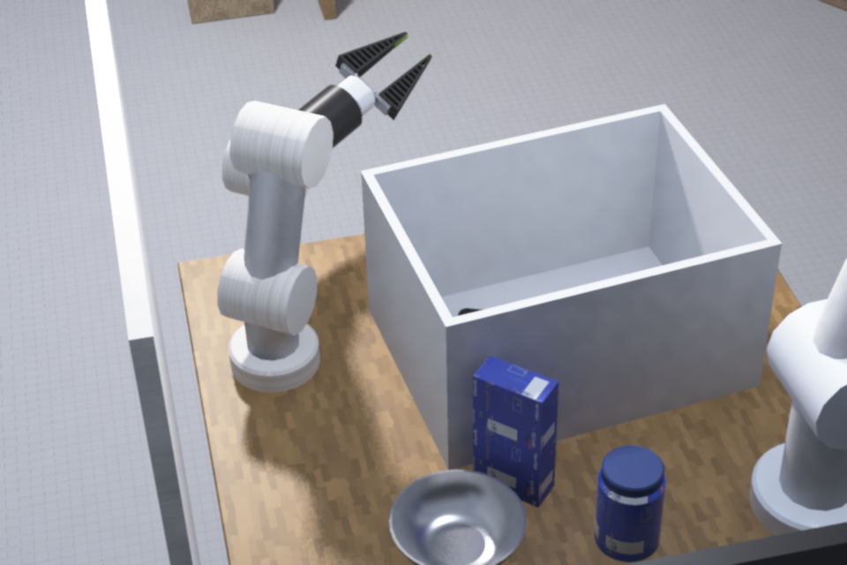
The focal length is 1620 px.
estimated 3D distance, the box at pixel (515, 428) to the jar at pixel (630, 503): 0.15 metres
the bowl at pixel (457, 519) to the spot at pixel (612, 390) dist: 0.24 metres
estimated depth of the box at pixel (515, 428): 1.75 metres
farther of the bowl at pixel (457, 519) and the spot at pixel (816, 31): The spot at pixel (816, 31)
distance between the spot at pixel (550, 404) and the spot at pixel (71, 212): 2.22 metres
